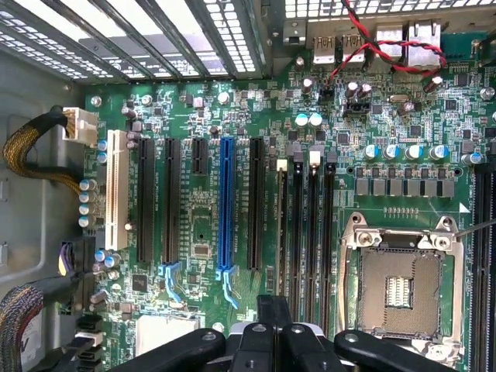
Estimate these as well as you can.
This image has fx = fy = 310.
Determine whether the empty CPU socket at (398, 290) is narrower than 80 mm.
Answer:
yes
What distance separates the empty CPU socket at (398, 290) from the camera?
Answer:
200 mm
